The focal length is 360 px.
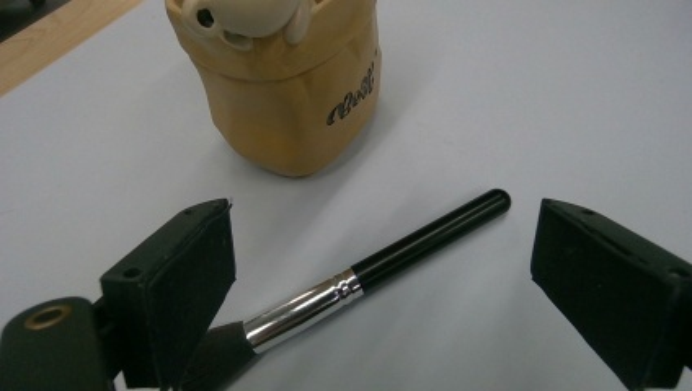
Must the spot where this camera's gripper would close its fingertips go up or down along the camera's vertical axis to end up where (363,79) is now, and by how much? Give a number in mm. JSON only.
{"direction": "up", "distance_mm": 56}

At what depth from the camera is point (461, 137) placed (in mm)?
175

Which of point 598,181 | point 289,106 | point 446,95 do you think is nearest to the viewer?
point 289,106

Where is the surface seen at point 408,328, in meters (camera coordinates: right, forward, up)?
(0.024, 0.136, -0.051)

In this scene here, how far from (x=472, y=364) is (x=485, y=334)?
12 millimetres

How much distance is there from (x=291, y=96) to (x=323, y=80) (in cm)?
1.3

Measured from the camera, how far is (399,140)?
17.7 centimetres

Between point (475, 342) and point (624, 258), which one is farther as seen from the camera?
point (475, 342)

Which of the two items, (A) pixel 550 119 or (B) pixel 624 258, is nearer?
(B) pixel 624 258

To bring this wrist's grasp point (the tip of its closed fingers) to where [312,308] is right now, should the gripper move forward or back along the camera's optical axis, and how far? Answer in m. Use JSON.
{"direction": "forward", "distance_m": 0.020}

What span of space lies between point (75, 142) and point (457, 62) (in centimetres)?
21.7

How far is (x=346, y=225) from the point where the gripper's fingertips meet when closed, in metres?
0.046

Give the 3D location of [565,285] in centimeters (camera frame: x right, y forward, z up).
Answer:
(5.2, 8.4, -2.2)

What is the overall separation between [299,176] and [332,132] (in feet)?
0.107

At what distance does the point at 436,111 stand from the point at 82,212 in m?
0.184

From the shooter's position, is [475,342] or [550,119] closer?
[475,342]

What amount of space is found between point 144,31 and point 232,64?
0.170 m

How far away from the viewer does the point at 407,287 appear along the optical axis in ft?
0.470

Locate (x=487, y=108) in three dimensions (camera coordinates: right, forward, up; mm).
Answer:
(72, 183, 45)

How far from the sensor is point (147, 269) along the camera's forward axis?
61 mm

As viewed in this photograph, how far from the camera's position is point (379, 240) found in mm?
154

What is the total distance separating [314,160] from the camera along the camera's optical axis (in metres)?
0.157

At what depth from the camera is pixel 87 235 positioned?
0.546 ft

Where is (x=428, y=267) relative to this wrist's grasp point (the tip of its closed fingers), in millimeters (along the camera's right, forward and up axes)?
(24, 33, -23)

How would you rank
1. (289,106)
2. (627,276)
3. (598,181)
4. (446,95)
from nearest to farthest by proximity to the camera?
(627,276) → (289,106) → (598,181) → (446,95)

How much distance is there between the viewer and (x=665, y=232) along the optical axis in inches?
5.71

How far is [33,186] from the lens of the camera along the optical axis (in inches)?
7.17
